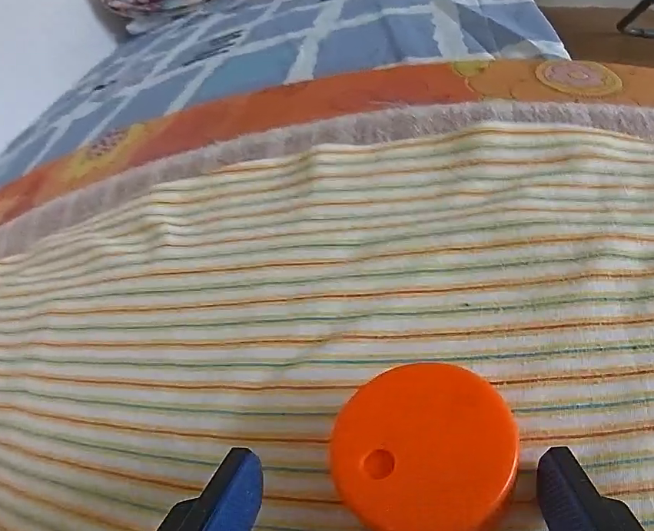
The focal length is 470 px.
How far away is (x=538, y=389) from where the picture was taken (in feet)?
0.400

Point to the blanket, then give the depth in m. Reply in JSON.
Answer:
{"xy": [410, 281], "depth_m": 0.163}

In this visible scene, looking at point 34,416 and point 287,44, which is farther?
point 287,44

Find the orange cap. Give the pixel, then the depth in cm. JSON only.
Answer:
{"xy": [426, 466], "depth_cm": 9.7}

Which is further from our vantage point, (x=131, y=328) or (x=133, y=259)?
(x=133, y=259)

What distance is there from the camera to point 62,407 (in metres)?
0.174

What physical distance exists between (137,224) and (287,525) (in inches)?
7.21

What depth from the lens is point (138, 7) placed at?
41.32 inches

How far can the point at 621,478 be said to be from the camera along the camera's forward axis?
97mm

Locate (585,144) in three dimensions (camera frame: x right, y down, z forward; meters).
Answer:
(0.114, -0.059, 0.188)

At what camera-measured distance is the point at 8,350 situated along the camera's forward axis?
217 mm

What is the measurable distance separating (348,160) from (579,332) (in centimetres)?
13.4

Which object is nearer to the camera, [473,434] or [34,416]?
[473,434]

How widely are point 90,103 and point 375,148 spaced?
2.209ft

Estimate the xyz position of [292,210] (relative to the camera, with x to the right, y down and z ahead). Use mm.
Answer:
(-16, -24, 209)

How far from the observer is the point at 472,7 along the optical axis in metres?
0.464

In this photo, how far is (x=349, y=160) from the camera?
0.223 m

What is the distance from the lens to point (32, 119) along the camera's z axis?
2.953 ft

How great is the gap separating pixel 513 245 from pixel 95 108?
2.279ft
